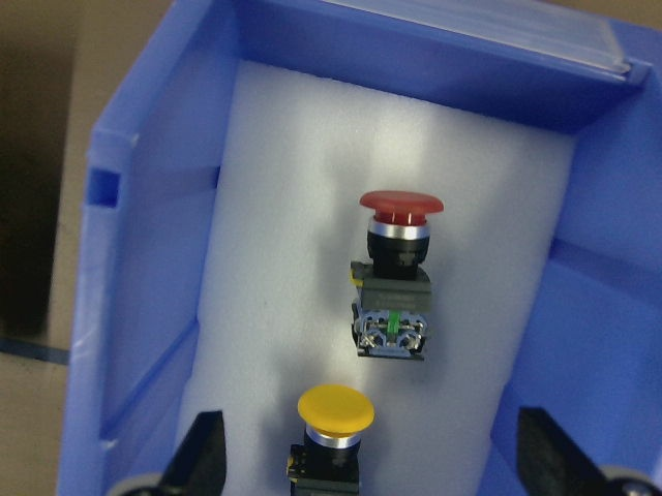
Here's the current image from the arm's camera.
camera-nearest of pixel (204,166) and pixel (62,151) = pixel (204,166)
pixel (204,166) to pixel (457,190) dist (metres) = 0.124
distance camera to pixel (159,319) (metres) = 0.189
